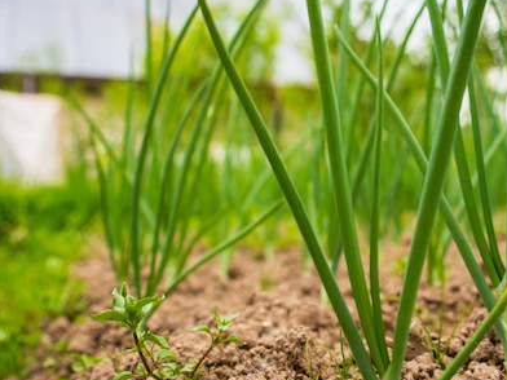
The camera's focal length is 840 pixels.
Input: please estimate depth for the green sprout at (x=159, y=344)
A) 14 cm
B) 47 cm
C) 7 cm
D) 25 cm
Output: B)
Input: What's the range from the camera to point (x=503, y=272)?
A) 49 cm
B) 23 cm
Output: A)
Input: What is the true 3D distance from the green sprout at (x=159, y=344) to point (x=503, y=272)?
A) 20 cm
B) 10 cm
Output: A)
